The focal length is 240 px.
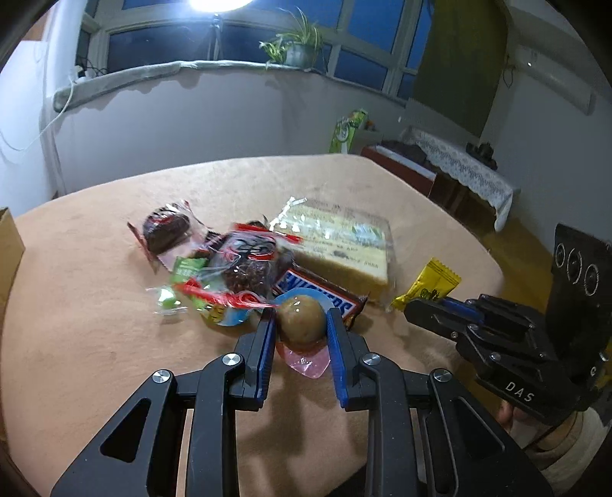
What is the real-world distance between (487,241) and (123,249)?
1443mm

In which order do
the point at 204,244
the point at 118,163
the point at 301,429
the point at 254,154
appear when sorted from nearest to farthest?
the point at 301,429
the point at 204,244
the point at 118,163
the point at 254,154

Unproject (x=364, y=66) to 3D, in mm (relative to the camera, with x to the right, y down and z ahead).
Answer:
(534, -1595, 1473)

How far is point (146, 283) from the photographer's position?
165 millimetres

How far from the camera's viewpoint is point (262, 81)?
2.051 ft

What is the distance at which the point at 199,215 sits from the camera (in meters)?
0.244

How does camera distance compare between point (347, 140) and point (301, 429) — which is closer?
point (301, 429)

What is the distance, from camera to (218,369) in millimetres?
71

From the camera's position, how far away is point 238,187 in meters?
0.302

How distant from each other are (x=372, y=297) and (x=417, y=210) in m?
0.243

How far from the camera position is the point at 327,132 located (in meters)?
0.920

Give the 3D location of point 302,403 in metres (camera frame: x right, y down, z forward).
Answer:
(0.001, 0.092, 0.126)

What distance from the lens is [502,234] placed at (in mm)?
1050

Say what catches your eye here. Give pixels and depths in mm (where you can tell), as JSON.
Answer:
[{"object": "wrapped sandwich", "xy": [345, 244], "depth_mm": 198}, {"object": "clear wrapper", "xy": [301, 315]}, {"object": "yellow packet", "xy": [433, 284], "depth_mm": 139}, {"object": "lace cover", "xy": [458, 163]}]

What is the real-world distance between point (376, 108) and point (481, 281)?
1.010 m

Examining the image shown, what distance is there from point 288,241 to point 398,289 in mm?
122

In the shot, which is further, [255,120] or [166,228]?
[255,120]

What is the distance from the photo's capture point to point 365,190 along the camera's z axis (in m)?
0.373
